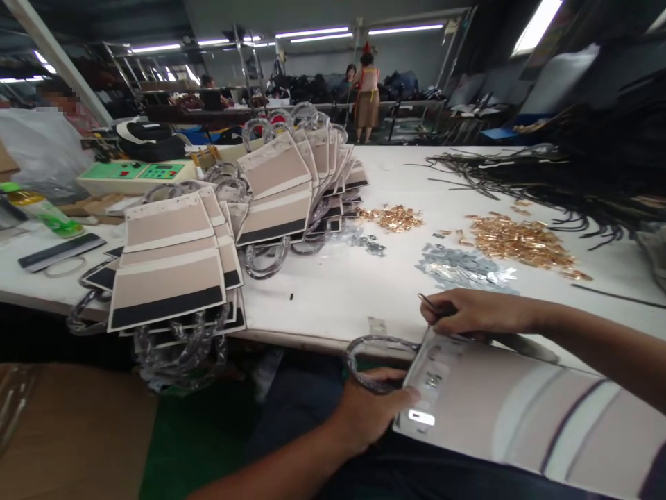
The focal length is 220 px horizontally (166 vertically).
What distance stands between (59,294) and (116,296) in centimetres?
26.6

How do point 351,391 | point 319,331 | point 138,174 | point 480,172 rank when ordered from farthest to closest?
point 480,172 → point 138,174 → point 319,331 → point 351,391

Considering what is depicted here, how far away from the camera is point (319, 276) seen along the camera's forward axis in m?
0.50

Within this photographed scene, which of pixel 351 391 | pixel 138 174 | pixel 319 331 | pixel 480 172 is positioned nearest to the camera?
pixel 351 391

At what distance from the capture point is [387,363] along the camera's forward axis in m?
0.37

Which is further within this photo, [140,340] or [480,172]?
[480,172]

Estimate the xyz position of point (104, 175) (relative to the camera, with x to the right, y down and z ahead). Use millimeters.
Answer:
(-854, -374, 721)

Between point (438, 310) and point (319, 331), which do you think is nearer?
point (438, 310)

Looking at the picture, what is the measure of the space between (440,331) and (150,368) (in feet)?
1.38

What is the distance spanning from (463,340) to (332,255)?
342mm

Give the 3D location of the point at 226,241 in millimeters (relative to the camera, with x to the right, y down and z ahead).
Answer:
(-237, -25, 458)

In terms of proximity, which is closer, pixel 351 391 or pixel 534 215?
pixel 351 391

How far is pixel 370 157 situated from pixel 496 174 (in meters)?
0.64

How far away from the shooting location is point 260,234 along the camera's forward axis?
0.48 metres

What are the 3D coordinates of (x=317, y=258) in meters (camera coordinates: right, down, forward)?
(-0.044, 0.029, 0.550)

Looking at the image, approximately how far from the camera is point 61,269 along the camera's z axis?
0.48 metres

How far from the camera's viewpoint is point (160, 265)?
0.39 m

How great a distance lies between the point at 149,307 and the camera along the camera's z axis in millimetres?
386

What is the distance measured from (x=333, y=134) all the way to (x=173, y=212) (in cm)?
48.8

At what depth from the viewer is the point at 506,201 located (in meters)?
0.85

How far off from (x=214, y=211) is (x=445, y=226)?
64.3cm

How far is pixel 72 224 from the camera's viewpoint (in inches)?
24.59

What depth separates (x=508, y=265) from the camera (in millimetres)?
557
